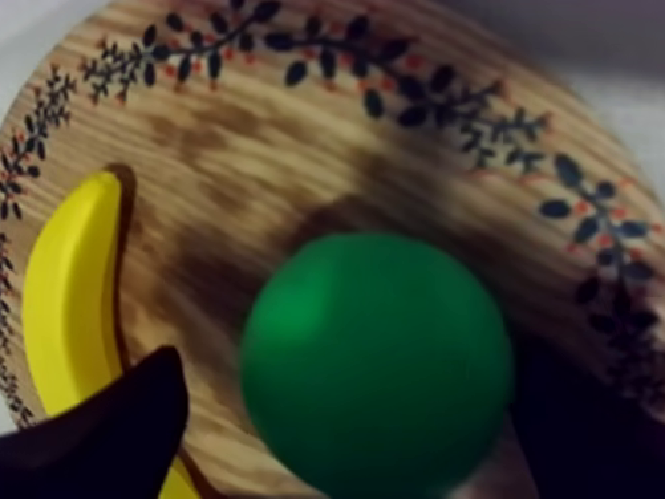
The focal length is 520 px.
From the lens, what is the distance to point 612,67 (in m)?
0.109

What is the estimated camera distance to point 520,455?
5.51 inches

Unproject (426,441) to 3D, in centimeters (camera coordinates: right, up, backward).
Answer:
(1.9, -3.9, -9.9)

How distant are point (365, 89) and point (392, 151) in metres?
0.017

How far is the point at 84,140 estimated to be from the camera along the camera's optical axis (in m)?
0.162

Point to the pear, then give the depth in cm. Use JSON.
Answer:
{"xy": [374, 360], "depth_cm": 9.8}

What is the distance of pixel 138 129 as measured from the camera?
15.4 cm

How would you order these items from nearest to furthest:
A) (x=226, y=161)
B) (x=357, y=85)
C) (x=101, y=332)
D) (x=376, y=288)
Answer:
(x=376, y=288)
(x=357, y=85)
(x=226, y=161)
(x=101, y=332)

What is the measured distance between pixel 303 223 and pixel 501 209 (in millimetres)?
55

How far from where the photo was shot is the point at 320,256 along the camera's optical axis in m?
0.108

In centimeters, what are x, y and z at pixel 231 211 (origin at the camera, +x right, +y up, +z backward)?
(-3.0, 1.1, -15.4)

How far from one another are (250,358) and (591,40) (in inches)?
4.40

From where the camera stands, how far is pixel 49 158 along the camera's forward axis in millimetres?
171

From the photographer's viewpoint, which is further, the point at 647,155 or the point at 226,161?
the point at 226,161

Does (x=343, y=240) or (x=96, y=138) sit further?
(x=96, y=138)

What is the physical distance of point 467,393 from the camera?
9.9cm

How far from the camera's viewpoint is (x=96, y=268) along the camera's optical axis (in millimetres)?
160
